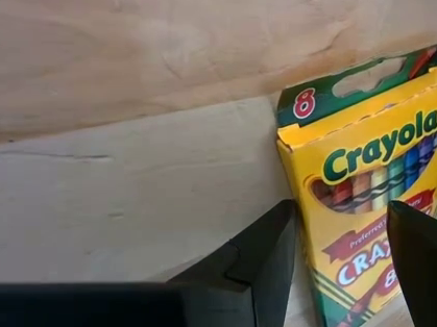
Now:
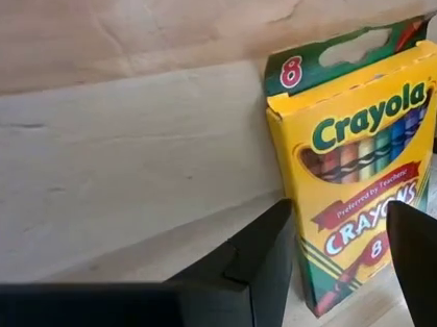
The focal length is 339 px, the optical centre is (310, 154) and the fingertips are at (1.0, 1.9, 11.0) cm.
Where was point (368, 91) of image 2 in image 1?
[380, 120]
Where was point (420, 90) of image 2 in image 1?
[434, 117]
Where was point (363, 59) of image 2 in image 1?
[376, 87]
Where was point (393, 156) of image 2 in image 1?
[407, 185]
